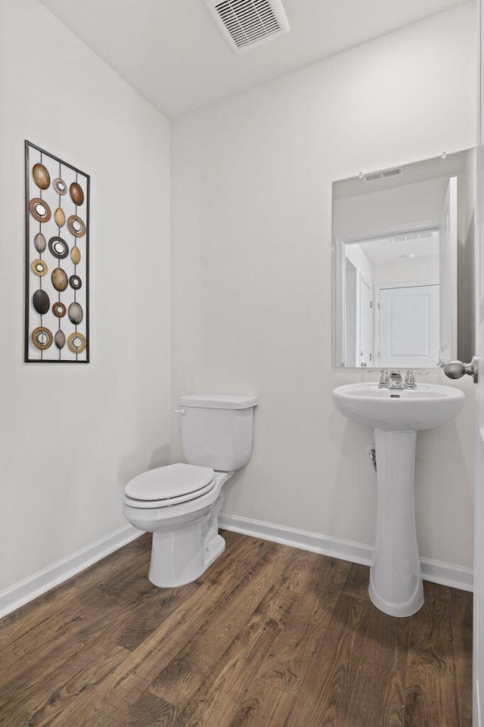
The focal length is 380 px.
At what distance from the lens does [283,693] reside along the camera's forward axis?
3.79ft

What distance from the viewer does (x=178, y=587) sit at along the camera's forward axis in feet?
5.46

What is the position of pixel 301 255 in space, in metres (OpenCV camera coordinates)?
(0.31, -0.57, 1.99)

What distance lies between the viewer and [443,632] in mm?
1391

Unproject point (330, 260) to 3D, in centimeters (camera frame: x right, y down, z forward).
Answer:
(44, -52, 192)

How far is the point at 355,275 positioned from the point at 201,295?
925mm

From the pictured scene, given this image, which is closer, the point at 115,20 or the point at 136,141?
the point at 115,20

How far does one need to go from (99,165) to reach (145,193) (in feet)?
1.14

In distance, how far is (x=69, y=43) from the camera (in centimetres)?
177

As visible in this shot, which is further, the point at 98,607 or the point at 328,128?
the point at 328,128

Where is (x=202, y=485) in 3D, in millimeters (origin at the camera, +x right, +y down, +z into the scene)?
(-177, 542, 1690)

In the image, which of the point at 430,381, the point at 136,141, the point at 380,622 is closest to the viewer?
the point at 380,622

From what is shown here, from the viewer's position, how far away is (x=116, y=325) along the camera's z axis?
2051 mm

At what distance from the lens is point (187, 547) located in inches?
66.9

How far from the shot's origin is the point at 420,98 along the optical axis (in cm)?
171

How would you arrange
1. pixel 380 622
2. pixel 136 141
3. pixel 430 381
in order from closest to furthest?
pixel 380 622 → pixel 430 381 → pixel 136 141

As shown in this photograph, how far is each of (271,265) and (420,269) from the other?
74cm

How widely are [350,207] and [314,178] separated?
255 mm

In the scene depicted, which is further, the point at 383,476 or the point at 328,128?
the point at 328,128

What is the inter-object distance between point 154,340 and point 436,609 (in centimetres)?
190

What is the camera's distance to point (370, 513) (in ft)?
6.03

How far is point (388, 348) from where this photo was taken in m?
1.79

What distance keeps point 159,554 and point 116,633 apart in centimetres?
33
